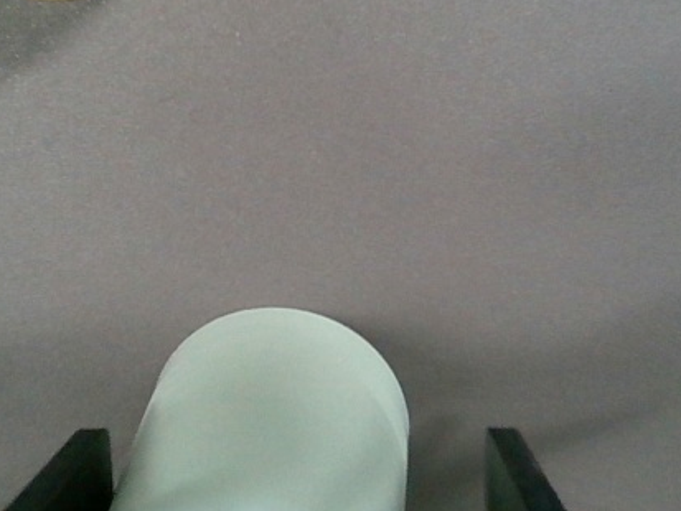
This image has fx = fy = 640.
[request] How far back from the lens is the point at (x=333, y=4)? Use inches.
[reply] That's 6.6in.
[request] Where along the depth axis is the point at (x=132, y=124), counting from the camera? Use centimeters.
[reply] 17.4cm.
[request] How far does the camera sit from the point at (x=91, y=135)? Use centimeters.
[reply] Roughly 17.5cm from the viewpoint.
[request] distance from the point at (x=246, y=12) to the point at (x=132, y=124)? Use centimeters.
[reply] 4.4cm or so.
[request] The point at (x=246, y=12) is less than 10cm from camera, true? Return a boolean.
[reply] false
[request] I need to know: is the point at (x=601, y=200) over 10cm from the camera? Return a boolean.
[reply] true
